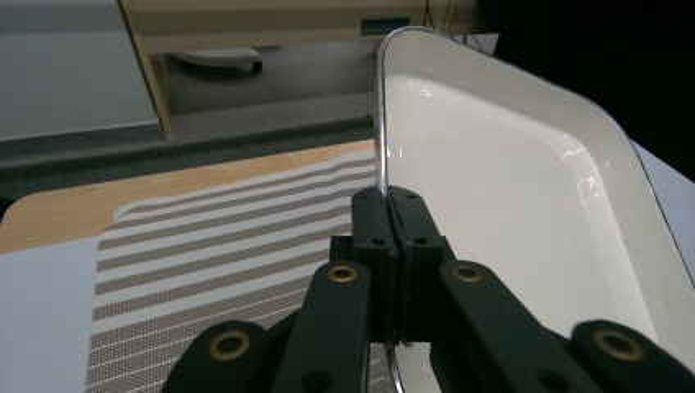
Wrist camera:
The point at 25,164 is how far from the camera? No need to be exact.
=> Around 1172 millimeters.
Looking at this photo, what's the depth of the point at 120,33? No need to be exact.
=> 1064 millimeters.
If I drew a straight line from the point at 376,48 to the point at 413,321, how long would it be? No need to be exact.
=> Somewhere around 2111 millimeters.
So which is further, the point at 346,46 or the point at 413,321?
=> I think the point at 346,46.
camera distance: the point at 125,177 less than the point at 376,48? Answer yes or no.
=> yes
